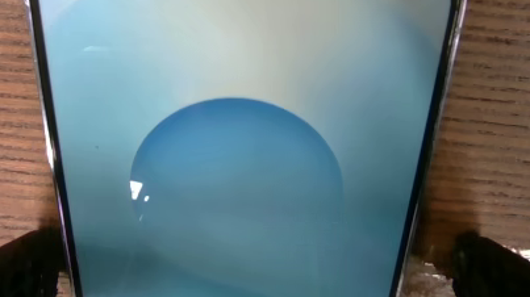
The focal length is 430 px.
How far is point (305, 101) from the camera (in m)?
0.079
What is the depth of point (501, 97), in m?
0.083
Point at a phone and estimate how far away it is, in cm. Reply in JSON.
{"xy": [243, 55], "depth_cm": 7.6}
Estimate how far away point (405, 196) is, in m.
0.089
